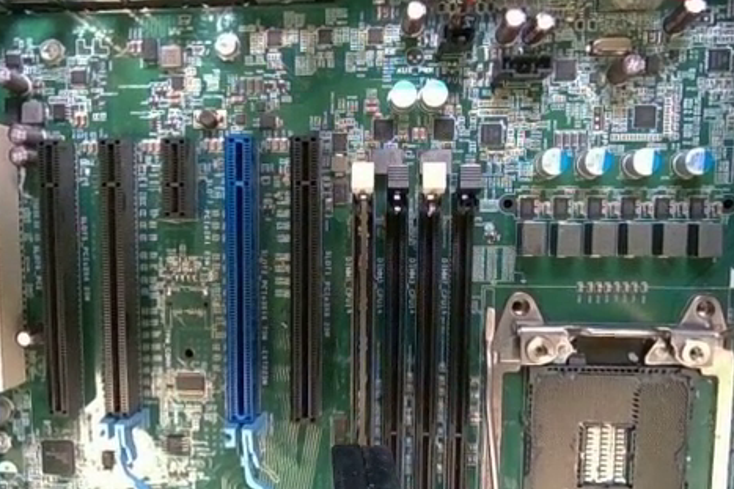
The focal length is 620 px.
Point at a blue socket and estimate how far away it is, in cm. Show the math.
Pixel: (242, 290)
Opposite edges: (240, 132), (242, 423)
Size in pixels = sqrt((242 - 240)**2 + (423 - 132)**2) = 291 px
True size ~ 9.0 cm
Depth = focal length * true size / size in pixels = 620 * 9.0 / 291 = 19.2 cm
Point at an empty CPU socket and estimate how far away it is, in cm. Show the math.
Pixel: (612, 441)
Opposite edges: (529, 451), (685, 456)
Size in pixels = sqrt((685 - 529)**2 + (456 - 451)**2) = 156 px
True size ~ 4.8 cm
Depth = focal length * true size / size in pixels = 620 * 4.8 / 156 = 19.1 cm
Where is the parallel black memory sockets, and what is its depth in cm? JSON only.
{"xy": [395, 316], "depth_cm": 19.4}
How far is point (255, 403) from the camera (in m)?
0.20
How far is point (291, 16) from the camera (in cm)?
19.1
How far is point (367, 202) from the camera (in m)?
0.19
